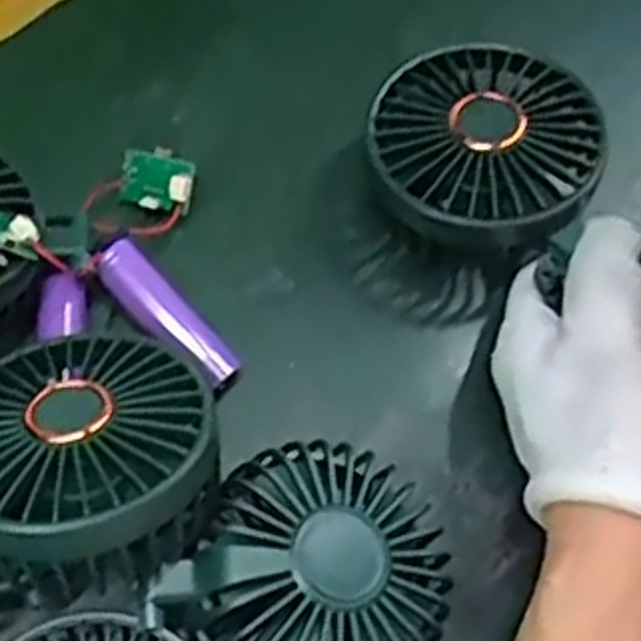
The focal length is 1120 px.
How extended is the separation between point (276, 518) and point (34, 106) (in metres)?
0.23

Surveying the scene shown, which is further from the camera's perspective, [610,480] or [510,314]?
[510,314]

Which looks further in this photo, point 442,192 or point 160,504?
point 442,192

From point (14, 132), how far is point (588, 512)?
30.0 cm

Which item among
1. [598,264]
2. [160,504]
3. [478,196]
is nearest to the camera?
[160,504]

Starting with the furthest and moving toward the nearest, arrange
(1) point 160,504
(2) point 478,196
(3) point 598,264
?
1. (2) point 478,196
2. (3) point 598,264
3. (1) point 160,504

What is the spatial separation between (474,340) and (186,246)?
0.12m

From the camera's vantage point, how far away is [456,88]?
0.43 metres

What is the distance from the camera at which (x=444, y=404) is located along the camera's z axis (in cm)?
44.1

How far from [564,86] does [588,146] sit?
0.03 metres

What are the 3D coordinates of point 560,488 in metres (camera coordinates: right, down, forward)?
(0.075, 0.053, 0.356)

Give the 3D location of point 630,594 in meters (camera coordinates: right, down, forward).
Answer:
(0.094, 0.084, 0.349)

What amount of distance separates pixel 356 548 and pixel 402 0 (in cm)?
28.6

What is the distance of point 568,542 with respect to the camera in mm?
355

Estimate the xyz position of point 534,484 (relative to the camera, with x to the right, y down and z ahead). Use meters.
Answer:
(0.069, 0.053, 0.371)

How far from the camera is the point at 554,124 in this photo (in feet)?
1.37

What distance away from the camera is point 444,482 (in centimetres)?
42.4

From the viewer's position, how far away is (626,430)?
359 millimetres

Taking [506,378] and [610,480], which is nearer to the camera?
[610,480]

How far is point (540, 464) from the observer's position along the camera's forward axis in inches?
14.43

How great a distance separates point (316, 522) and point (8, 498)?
9.8 centimetres

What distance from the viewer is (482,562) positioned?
0.41m

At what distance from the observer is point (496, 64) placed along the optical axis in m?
0.44
